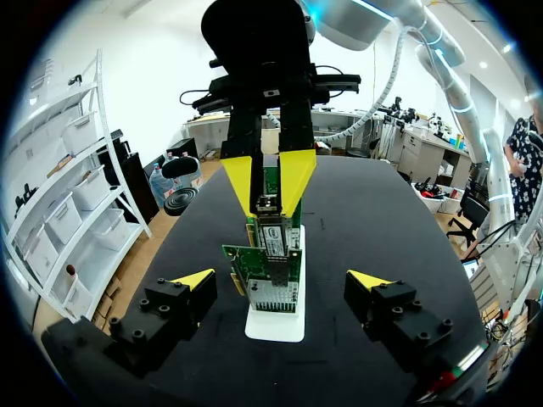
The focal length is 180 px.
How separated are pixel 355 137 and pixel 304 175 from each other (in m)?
2.878

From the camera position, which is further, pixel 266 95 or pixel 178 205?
pixel 178 205

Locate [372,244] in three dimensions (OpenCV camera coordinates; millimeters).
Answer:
(185, 75, 320)

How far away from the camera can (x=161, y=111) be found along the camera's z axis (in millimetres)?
1810

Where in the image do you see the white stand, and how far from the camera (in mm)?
(273, 324), 208 mm

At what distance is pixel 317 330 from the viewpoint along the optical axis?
201mm

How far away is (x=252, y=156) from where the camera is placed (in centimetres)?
11.5

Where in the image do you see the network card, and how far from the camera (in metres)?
(267, 289), 0.162 metres

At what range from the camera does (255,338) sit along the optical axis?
0.192 meters

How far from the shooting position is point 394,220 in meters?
0.372

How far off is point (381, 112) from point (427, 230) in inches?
96.58

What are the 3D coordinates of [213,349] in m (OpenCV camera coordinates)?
(-0.091, 0.195, 0.174)

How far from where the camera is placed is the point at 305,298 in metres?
0.244

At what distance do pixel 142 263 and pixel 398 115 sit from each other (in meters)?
2.957

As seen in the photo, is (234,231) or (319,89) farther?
(234,231)

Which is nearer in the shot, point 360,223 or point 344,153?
point 360,223

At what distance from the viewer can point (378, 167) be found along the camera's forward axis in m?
0.610

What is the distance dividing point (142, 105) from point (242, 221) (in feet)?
7.690

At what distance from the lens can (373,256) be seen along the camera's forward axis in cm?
29.6
